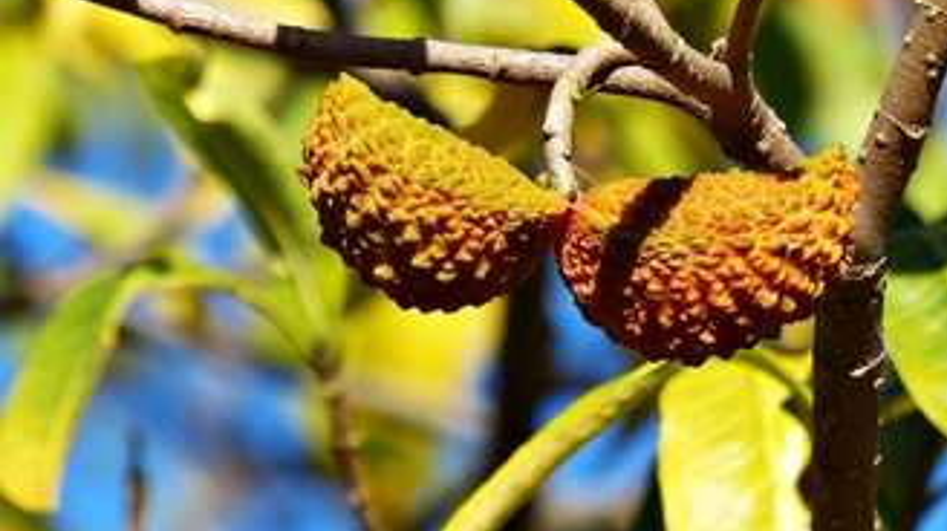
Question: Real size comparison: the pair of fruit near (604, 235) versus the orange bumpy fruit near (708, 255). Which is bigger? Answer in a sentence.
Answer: I think the pair of fruit.

